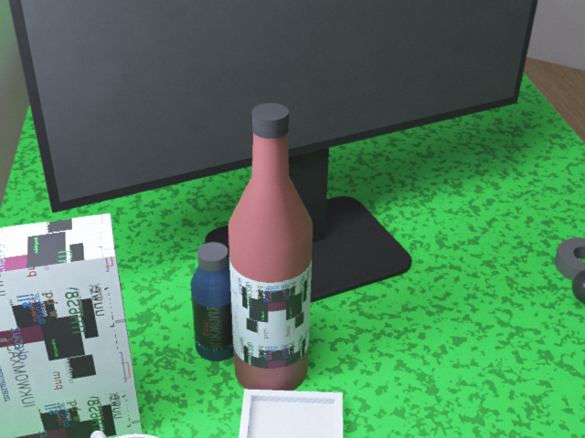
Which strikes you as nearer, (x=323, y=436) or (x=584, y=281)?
(x=323, y=436)

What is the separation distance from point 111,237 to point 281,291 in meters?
0.162

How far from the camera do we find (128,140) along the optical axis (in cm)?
77.5

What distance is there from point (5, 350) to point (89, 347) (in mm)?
67

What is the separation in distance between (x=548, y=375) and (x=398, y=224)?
292 mm

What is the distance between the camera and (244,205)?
684 mm

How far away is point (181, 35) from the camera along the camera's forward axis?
739mm

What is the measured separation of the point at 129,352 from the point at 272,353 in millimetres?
142

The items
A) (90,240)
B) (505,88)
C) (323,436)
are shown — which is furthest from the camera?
(505,88)

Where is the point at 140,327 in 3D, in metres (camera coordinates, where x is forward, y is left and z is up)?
(0.867, 0.167, -0.119)

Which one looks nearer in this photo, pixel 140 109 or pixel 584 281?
pixel 140 109

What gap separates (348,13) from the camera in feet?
2.646

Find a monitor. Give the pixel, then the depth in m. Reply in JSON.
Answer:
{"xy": [226, 58], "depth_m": 0.773}

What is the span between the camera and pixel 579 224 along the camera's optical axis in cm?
103.5

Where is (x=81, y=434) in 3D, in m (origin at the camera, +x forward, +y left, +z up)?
(0.728, 0.194, -0.199)

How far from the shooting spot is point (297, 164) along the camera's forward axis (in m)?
0.899

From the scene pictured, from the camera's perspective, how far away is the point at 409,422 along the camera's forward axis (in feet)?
2.511

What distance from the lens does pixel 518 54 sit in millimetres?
942
